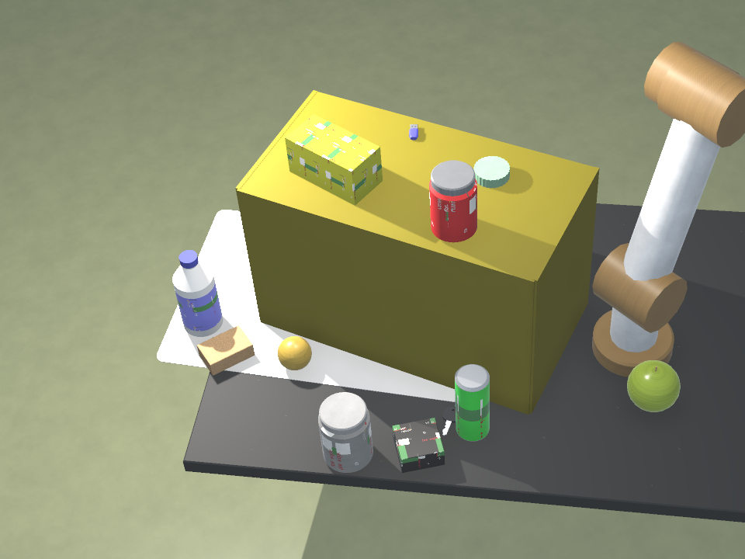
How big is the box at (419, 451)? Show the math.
Actual size ~ 7.4 cm
Edges: (414, 422), (423, 468)
Size in pixels = sqrt((423 - 414)**2 + (468 - 422)**2) = 47 px
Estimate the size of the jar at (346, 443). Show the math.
Actual size ~ 12.8 cm
Edges: (341, 392), (349, 472)
Size in pixels = sqrt((349 - 341)**2 + (472 - 392)**2) = 80 px
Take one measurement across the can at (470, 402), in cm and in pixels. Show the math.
Actual size ~ 5.1 cm
Edges: (455, 402), (489, 402)
Size in pixels = 489 - 455 = 34 px
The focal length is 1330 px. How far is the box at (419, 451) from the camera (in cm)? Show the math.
Distance = focal length * actual size / size in pixels = 1330 * 7.4 / 47 = 209.4 cm
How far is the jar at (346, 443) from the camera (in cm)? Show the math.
Distance = focal length * actual size / size in pixels = 1330 * 12.8 / 80 = 212.8 cm
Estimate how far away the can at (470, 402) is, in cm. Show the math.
Distance = focal length * actual size / size in pixels = 1330 * 5.1 / 34 = 199.5 cm
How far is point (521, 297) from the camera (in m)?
1.930
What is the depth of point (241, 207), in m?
2.088
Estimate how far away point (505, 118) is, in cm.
365.8
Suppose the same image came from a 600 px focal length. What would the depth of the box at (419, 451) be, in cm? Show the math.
Distance = focal length * actual size / size in pixels = 600 * 7.4 / 47 = 94.5 cm
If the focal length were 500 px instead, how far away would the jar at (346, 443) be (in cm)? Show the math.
Distance = focal length * actual size / size in pixels = 500 * 12.8 / 80 = 80.0 cm
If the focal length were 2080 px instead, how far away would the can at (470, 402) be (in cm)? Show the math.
Distance = focal length * actual size / size in pixels = 2080 * 5.1 / 34 = 312.0 cm
